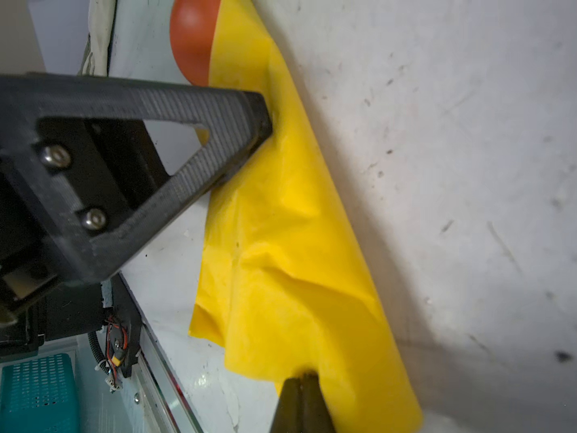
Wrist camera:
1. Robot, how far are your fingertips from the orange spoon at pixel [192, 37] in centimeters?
Straight-line range from the fingertips to the orange spoon at pixel [192, 37]: 14.3cm.
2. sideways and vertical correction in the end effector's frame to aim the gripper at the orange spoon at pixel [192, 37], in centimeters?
To center the orange spoon at pixel [192, 37] on the tool axis, the gripper moves 4.5cm left and 10.6cm up.
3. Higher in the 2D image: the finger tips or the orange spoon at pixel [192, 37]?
The orange spoon at pixel [192, 37] is higher in the 2D image.
